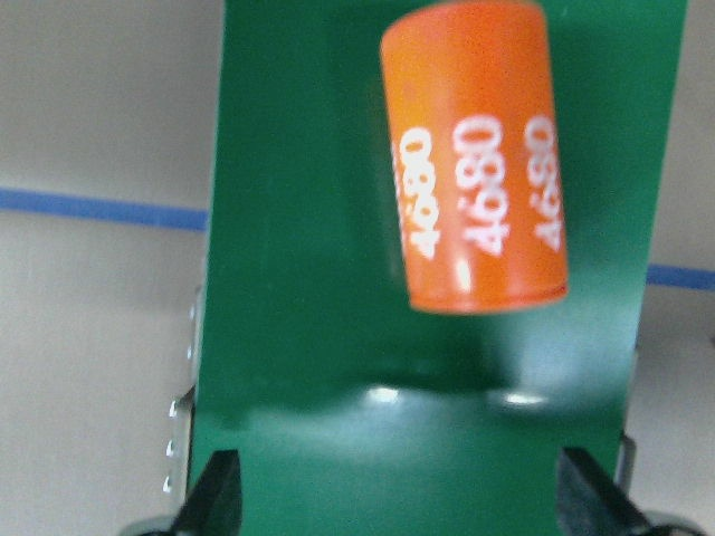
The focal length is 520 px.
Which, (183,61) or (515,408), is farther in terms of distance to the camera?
(183,61)

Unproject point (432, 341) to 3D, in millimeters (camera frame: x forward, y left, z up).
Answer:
(175, -24, -25)

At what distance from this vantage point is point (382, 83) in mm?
165

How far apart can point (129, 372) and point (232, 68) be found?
0.155m

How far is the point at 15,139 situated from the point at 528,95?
22.2 cm

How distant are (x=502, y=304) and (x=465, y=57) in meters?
0.064

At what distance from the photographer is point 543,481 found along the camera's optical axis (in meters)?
0.182

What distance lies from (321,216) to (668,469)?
0.751 feet

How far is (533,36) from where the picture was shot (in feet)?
0.447

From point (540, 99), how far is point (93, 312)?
21.1 centimetres

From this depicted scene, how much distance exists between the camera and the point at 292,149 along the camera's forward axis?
166 mm

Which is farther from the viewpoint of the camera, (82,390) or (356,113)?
(82,390)

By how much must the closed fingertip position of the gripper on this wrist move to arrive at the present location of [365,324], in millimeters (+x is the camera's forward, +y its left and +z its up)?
(12, 11, 39)

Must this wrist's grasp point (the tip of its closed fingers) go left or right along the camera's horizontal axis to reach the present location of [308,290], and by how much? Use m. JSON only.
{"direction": "left", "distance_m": 0.029}

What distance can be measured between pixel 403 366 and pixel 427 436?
0.085 feet

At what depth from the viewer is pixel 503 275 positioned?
0.135 metres

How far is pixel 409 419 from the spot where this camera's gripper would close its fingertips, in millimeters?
18

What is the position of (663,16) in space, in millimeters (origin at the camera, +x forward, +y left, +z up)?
(166, -97, 81)

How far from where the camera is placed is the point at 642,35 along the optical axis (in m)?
0.167

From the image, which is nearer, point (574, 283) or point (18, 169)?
point (574, 283)

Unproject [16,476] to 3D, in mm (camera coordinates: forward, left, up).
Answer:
(246, 166, -100)

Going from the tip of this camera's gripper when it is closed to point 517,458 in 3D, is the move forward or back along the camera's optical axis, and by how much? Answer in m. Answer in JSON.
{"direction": "forward", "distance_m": 0.020}

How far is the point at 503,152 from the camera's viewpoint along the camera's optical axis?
0.435 ft

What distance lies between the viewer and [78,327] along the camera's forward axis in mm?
241

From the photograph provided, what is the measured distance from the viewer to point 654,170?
17.1cm
